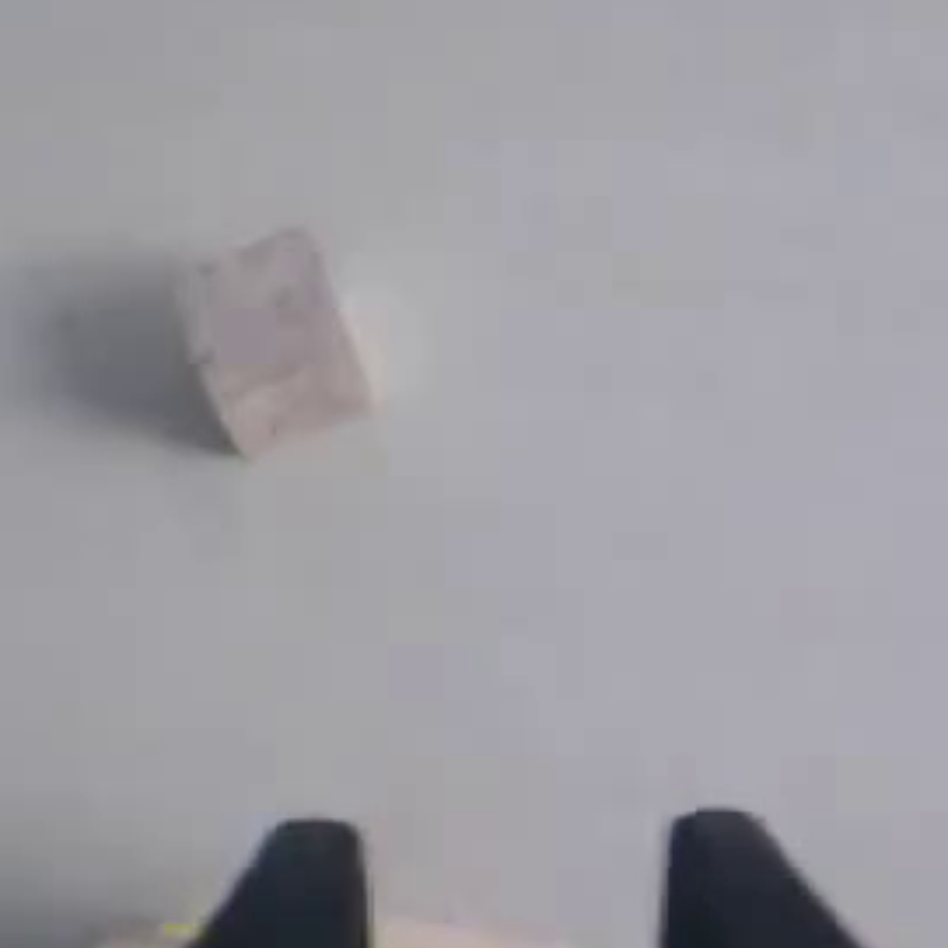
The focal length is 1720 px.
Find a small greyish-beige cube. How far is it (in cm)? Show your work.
Pixel: (271, 348)
Endpoints: (234, 249), (304, 435)
Apparent span = sqrt((304 - 234)^2 + (435 - 249)^2) = 199 px
Physical span ≈ 5.4 cm
Distance = focal length * physical span / apparent span = 1720 * 5.4 / 199 = 46.7 cm
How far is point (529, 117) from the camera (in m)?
0.50
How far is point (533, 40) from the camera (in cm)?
51.3
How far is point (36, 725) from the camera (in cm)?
45.3
